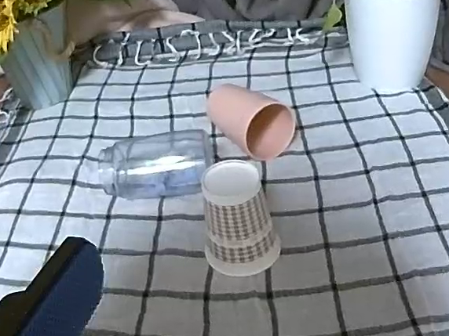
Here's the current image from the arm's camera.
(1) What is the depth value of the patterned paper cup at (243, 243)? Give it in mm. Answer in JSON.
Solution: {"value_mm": 413}
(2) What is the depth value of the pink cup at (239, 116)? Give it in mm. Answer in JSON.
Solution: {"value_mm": 556}
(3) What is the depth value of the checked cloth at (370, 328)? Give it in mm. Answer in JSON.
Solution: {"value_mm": 369}
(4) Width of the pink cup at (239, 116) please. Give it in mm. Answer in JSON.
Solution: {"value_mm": 65}
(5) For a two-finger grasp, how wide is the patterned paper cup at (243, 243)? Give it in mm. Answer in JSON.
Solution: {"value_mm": 57}
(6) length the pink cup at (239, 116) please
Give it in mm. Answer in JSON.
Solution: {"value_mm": 118}
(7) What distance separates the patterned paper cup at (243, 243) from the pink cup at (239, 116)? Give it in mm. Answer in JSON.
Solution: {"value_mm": 182}
